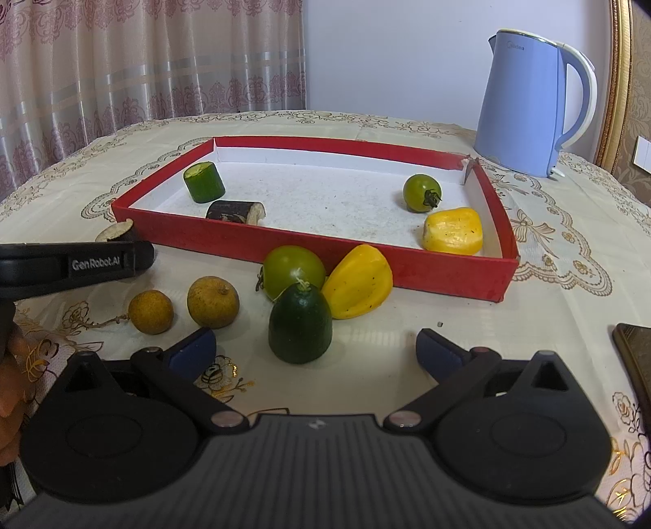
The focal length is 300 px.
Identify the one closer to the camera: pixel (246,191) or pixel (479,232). pixel (479,232)
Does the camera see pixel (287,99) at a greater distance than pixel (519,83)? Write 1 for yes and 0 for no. 1
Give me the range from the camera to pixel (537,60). ~278 mm
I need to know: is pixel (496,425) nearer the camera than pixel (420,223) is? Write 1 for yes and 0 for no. 1
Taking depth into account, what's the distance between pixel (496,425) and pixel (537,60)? ~487 mm
